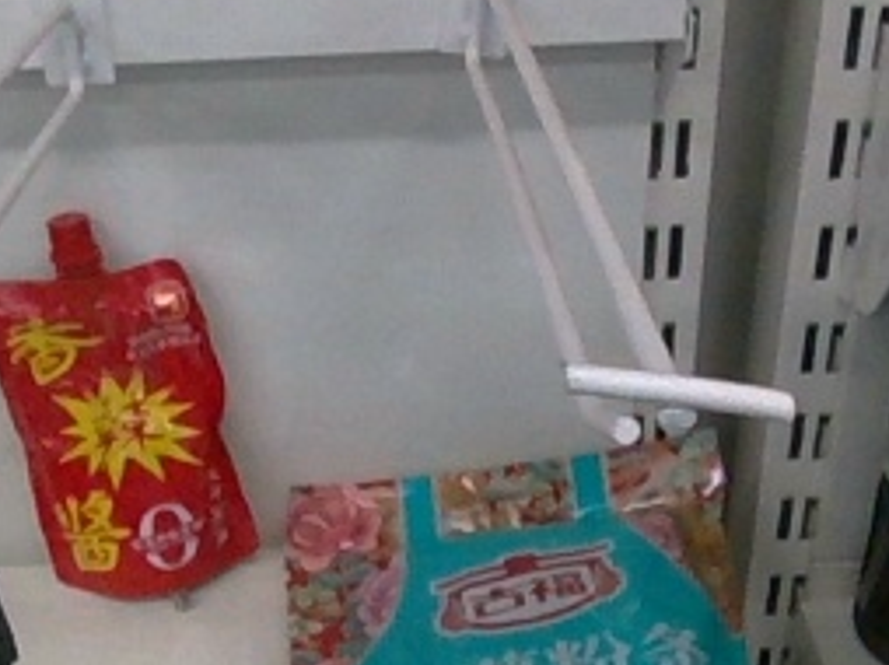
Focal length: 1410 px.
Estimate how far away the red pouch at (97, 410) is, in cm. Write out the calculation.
True size: about 9.0 cm
Edges: (19, 435), (219, 372)
Size in pixels = sqrt((219 - 19)^2 + (435 - 372)^2) = 210 px
Distance = focal length * true size / size in pixels = 1410 * 9.0 / 210 = 60.4 cm
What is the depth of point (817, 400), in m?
0.656
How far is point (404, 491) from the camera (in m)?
0.649
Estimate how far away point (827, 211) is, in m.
0.610
